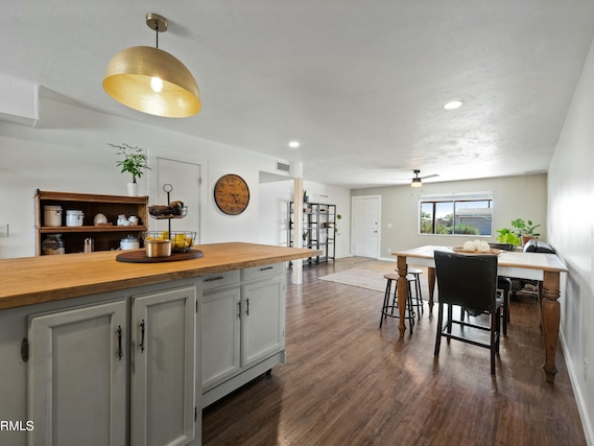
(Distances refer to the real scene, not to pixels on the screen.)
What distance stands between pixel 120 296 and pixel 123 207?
2461 mm

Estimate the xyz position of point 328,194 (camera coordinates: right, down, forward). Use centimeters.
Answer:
(95, -86, 842)

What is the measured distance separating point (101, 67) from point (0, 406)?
217cm

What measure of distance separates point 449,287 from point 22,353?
272 centimetres

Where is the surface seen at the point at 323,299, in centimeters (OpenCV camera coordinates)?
(39, 116, 419)

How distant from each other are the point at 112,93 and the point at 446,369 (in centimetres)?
301

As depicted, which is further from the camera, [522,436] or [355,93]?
[355,93]

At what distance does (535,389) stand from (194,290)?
8.21 feet

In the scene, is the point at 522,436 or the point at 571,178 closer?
the point at 522,436

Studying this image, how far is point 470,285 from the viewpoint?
231cm

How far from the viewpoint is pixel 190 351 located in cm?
131

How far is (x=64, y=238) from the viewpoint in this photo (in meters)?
2.77

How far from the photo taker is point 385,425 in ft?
5.44

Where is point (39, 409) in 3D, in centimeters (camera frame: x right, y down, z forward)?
(-85, 62, 90)

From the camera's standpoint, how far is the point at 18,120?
240 centimetres

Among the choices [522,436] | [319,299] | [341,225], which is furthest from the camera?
[341,225]

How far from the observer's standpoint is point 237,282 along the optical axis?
71.9 inches

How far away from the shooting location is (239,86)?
2.31 metres

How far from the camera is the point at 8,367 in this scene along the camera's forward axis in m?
0.86

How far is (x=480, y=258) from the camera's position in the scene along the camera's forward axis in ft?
7.32

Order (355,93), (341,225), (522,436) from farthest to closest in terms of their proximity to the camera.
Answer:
(341,225)
(355,93)
(522,436)

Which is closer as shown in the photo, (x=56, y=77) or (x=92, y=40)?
(x=92, y=40)

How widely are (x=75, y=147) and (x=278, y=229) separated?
14.9 ft
